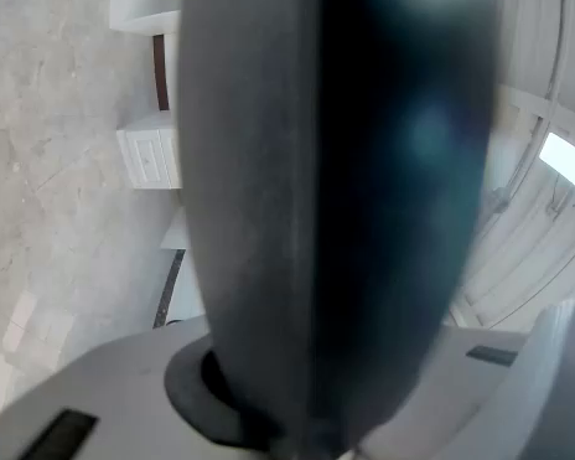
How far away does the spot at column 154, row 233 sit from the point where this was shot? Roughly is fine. Approximately 1.4 m.
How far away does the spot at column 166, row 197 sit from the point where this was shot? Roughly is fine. Approximately 1.5 m.
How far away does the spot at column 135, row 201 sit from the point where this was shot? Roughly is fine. Approximately 1.1 m.
